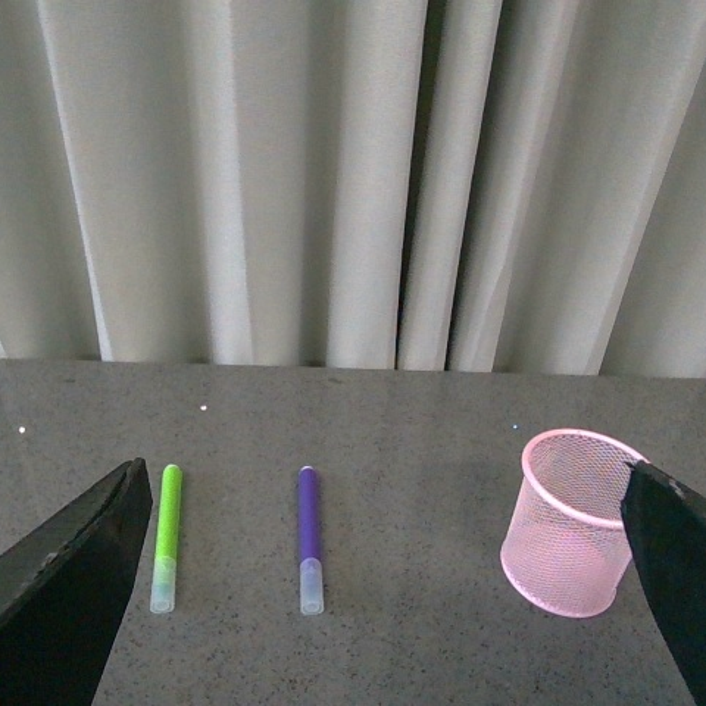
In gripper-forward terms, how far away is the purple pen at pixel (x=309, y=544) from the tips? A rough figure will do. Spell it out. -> twenty-three centimetres
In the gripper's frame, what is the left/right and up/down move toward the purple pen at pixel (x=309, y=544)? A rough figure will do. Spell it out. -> two centimetres left, twenty-six centimetres down
